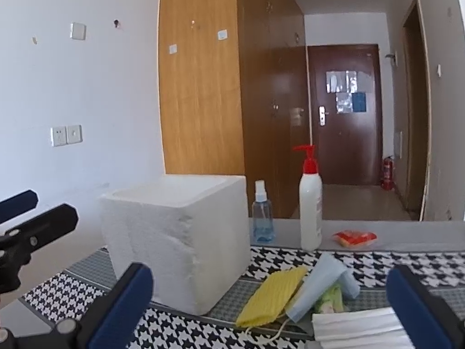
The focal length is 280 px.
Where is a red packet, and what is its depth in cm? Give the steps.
Position in the image: (354, 238)
Opposite edges: (333, 239), (376, 239)
Apparent size = 376 - 333 = 43 px
Actual size ≈ 8.5 cm
Distance = focal length · actual size / apparent size = 280 · 8.5 / 43 = 55.3 cm
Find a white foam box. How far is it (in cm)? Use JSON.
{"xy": [177, 240], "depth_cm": 31.4}
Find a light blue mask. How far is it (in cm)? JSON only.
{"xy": [316, 285], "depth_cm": 30.9}
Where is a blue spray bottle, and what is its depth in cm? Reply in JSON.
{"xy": [263, 215], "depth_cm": 56.4}
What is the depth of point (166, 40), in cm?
156.7
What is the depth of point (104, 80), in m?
1.217
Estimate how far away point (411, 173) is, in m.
2.627
